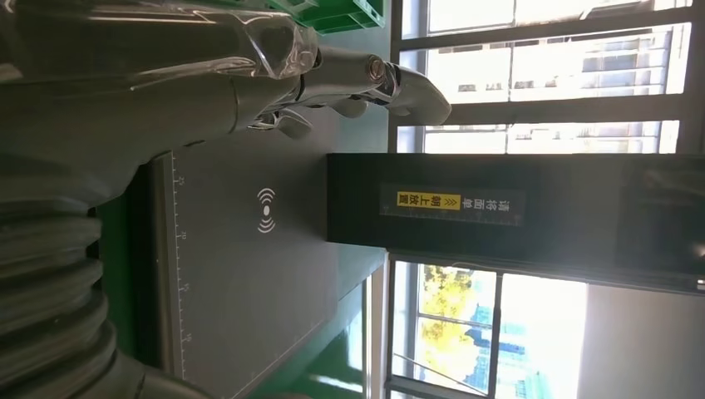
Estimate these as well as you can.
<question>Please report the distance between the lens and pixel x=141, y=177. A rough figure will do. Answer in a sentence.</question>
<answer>The camera sees pixel x=141, y=177 at a depth of 30 cm.</answer>
